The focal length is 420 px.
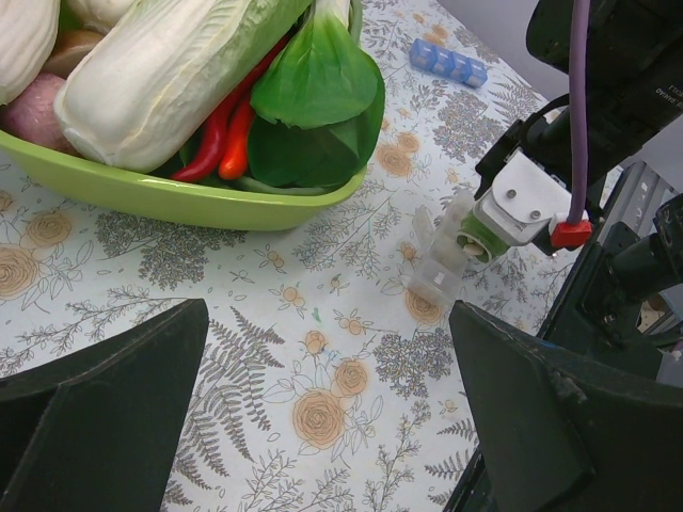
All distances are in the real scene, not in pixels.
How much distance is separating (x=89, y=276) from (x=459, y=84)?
1.745 feet

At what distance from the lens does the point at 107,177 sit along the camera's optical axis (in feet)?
0.810

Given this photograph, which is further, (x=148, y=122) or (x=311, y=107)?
(x=311, y=107)

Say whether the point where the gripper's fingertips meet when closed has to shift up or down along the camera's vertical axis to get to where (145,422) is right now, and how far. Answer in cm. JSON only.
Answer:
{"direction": "down", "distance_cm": 2.2}

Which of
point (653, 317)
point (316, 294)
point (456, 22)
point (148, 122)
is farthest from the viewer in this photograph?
point (456, 22)

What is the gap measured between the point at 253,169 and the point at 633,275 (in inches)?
17.49

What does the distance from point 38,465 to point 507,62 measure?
2.666ft

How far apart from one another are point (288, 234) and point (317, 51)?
0.485 feet

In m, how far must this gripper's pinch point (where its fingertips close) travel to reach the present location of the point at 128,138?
0.169

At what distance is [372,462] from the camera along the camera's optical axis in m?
0.303

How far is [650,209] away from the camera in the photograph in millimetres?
628

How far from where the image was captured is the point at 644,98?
0.832 ft

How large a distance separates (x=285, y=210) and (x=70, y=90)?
14.3 centimetres

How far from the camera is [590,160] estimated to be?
29.0 centimetres

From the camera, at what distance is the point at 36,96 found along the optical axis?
0.823ft

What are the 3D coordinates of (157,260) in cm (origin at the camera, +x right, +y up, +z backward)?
(-13.3, -0.1, -31.6)

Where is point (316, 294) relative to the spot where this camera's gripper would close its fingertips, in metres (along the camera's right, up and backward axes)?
(-0.013, -0.011, -0.202)

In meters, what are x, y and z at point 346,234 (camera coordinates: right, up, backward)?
(0.012, 0.024, -0.394)

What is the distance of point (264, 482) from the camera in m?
0.272

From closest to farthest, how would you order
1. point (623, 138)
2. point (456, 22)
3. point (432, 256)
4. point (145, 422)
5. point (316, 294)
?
point (145, 422)
point (623, 138)
point (316, 294)
point (432, 256)
point (456, 22)

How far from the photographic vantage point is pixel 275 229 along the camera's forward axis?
345mm

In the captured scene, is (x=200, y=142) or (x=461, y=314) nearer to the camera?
(x=461, y=314)

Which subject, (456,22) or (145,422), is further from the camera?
(456,22)

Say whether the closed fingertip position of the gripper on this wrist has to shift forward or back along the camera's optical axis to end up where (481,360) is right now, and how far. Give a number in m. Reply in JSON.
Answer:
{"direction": "back", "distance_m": 0.030}

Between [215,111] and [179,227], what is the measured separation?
0.314ft

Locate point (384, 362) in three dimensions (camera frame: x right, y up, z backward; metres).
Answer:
(0.043, -0.084, -0.345)

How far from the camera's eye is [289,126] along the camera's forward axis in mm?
277
